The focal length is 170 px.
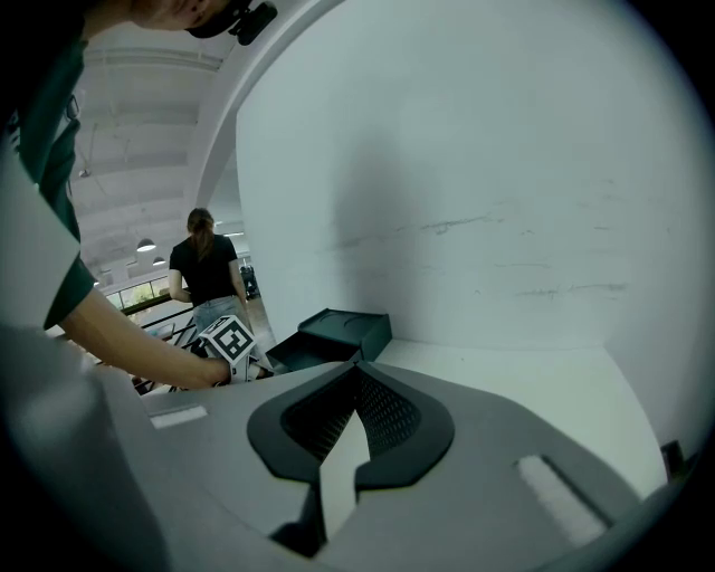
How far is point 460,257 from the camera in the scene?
0.319 meters

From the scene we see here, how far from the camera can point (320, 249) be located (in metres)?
0.540

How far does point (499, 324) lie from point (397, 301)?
0.250m

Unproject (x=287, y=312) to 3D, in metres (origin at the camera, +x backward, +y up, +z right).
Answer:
(-0.782, -0.145, -0.346)

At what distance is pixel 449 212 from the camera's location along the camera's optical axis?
1.007 ft

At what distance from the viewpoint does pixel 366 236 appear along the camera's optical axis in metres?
0.432

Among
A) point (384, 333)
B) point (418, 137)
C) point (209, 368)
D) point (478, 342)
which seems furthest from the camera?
point (384, 333)

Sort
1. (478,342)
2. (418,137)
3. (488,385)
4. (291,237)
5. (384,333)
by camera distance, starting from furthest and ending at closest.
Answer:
(291,237) > (384,333) > (478,342) > (418,137) > (488,385)

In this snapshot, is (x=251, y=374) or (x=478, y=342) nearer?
(x=251, y=374)

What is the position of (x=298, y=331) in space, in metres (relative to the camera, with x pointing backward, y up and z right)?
(-0.492, -0.149, -0.183)

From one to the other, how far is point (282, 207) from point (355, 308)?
0.484 metres

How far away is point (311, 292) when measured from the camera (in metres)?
0.629

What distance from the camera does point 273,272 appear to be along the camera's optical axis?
2.503ft

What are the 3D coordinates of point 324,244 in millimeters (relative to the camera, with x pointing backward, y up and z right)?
(-523, 123, -108)

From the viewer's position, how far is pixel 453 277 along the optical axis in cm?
33.8

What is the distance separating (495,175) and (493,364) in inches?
15.07

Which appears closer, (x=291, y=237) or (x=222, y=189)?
(x=291, y=237)

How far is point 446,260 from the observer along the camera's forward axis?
1.108 feet

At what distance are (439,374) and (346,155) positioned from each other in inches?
22.89

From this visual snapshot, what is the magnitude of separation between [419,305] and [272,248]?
2.177 feet

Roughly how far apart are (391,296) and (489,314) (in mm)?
238

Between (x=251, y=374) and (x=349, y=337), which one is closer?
(x=251, y=374)

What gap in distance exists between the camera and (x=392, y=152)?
0.328 meters
